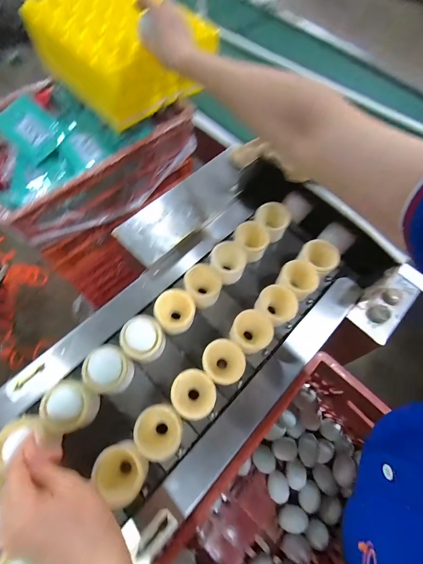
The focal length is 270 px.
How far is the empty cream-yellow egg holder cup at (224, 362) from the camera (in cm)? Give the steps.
Edges: (223, 338), (223, 385)
Actual size ≈ 7.2 cm
Size in the image = 385 - 338 = 47 px
Distance = focal length · actual size / size in the image = 270 · 7.2 / 47 = 41.4 cm
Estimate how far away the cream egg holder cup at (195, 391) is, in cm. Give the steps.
Edges: (193, 368), (193, 421)
Actual size ≈ 7.6 cm
Size in the image = 421 - 368 = 53 px
Distance = focal length · actual size / size in the image = 270 · 7.6 / 53 = 38.7 cm
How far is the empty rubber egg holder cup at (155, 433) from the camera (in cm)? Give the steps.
Edges: (158, 404), (158, 462)
Actual size ≈ 7.9 cm
Size in the image = 462 - 404 = 58 px
Distance = focal length · actual size / size in the image = 270 · 7.9 / 58 = 36.8 cm
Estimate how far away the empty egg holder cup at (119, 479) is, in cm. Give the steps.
Edges: (102, 451), (136, 496)
Actual size ≈ 7.3 cm
Size in the image = √((136 - 102)² + (496 - 451)²) = 56 px
Distance = focal length · actual size / size in the image = 270 · 7.3 / 56 = 35.2 cm
